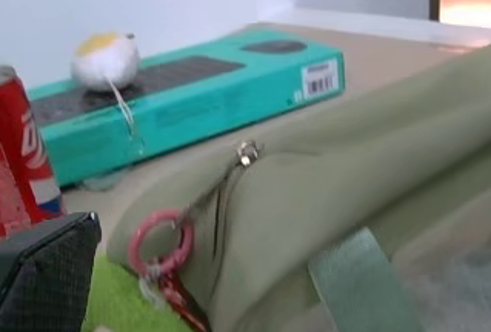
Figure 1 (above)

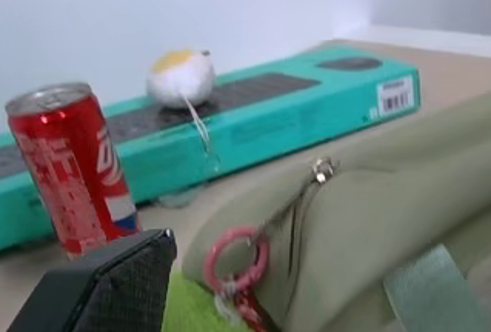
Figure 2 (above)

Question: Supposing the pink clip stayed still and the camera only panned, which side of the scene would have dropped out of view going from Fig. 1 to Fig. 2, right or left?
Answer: Right.

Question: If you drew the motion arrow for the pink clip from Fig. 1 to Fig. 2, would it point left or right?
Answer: Right.

